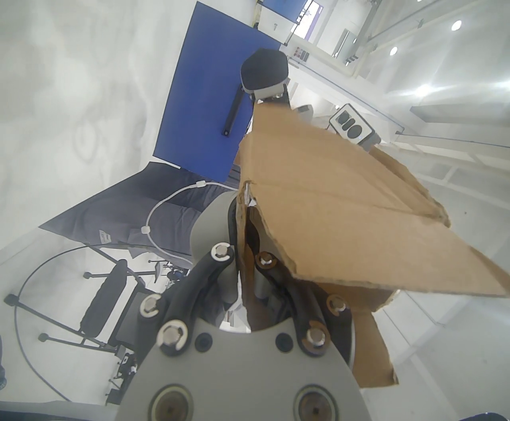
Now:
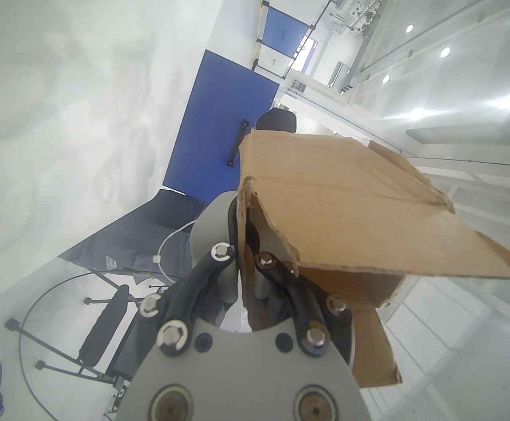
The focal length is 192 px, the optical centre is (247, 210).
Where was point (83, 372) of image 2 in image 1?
[85, 343]
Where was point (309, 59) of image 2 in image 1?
[314, 25]
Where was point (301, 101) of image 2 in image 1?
[303, 71]
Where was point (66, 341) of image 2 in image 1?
[67, 314]
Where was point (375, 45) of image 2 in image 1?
[384, 13]
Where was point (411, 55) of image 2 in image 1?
[421, 26]
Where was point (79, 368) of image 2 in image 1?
[81, 339]
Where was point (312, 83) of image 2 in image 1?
[316, 52]
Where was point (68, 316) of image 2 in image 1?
[68, 290]
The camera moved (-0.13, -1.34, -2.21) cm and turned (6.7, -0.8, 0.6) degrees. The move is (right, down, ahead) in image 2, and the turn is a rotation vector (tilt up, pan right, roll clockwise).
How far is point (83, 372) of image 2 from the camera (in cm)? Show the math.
In image 1: (85, 343)
Lens distortion: too large to triangulate
Depth by eye ≈ 110.5 cm
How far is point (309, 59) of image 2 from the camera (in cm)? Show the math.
In image 1: (314, 25)
Lens distortion: too large to triangulate
Depth by eye ≈ 543.4 cm
